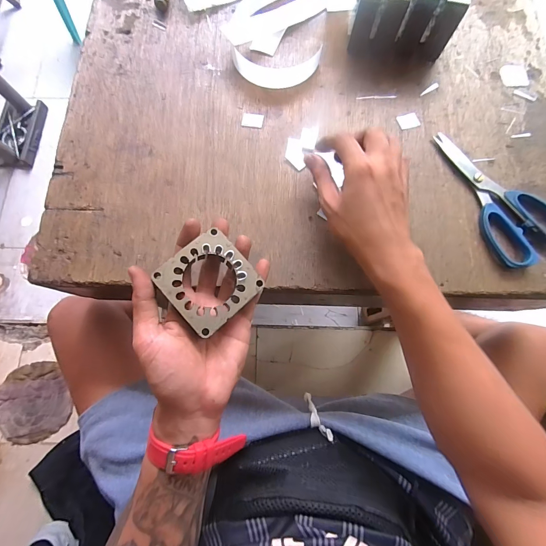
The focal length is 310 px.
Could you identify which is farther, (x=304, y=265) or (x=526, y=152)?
(x=526, y=152)

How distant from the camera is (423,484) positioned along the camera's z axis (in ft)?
1.357

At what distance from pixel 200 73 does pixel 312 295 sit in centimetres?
34.0

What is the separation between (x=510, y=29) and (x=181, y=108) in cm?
47.3

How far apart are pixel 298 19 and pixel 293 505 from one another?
1.978ft

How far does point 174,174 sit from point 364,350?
2.056ft

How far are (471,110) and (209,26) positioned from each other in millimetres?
374

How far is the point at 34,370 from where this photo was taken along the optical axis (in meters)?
0.800

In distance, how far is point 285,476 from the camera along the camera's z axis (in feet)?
1.160

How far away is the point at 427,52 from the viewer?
40.6cm

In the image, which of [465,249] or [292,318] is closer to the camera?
[465,249]

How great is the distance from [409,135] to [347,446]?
1.312ft

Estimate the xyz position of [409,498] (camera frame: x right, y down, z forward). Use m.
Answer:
(0.159, 0.261, 0.396)

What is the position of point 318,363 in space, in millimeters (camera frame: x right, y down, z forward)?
(110, 220, 801)

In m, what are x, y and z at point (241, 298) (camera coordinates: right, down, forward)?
(-0.029, 0.022, 0.282)

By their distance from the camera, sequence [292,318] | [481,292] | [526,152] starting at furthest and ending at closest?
1. [292,318]
2. [526,152]
3. [481,292]

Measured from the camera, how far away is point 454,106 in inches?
15.77

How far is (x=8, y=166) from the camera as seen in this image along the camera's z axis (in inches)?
41.41

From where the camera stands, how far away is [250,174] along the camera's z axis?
0.374 meters

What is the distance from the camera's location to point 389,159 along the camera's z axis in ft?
0.983

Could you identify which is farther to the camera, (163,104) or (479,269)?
(163,104)

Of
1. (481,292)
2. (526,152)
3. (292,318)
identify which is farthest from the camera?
(292,318)

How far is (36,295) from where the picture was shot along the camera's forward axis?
39.28 inches
